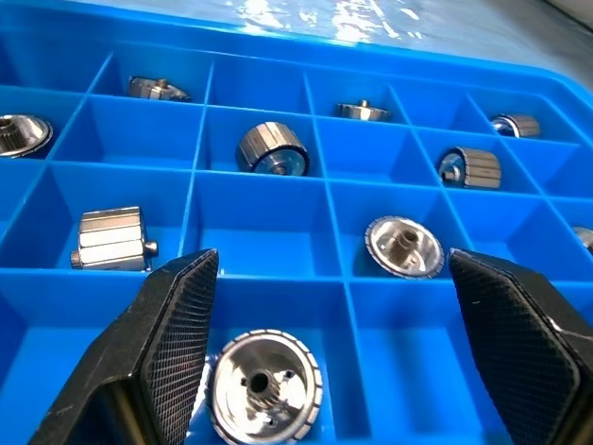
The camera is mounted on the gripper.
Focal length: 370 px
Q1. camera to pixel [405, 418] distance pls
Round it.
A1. 13 cm

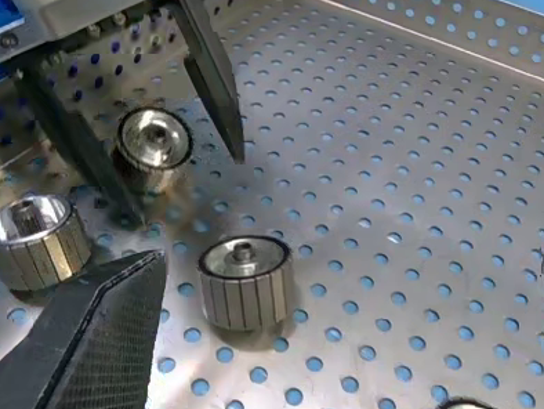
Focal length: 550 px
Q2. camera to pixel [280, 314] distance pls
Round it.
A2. 20 cm

